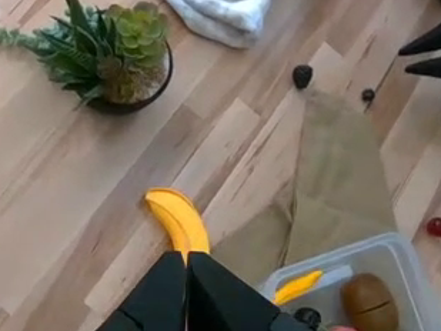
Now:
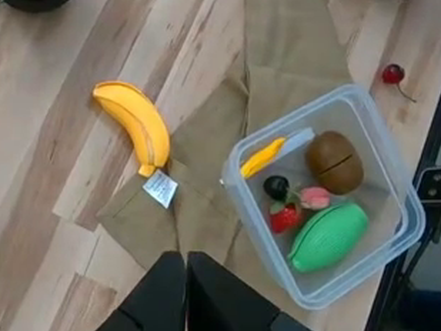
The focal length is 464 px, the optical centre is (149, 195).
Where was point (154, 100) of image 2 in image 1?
[202, 212]
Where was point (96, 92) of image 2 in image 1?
[148, 195]
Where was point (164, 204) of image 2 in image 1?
hidden
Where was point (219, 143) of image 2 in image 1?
[256, 264]
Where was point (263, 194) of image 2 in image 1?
hidden
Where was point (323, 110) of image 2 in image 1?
[364, 252]
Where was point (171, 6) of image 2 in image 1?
[232, 128]
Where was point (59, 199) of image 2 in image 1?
[92, 290]
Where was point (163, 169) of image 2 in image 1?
hidden
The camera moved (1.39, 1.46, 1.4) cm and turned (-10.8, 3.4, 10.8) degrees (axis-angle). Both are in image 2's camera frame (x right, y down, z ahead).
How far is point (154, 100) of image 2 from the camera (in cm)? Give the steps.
Match in image 1: (202, 212)
Lens distortion: small
Corrected for the turn = (202, 212) rotated by (10.8, -3.4, -10.8) degrees = (169, 117)
Parallax in y = 117 - 100 = 17 px
Pixels from centre = 117 - 195 = -78 px
Depth = (focal length × move down - pixels from centre × move ahead) / parallax = (464 × 1.46 - (-78) × 1.4) / 17 = (677.44 - (-109.2)) / 17 = 786.64 / 17 = 46.3 cm
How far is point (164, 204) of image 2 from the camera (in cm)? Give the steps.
Match in image 1: hidden, so can't triangulate
Estimated depth ≈ 45.3 cm
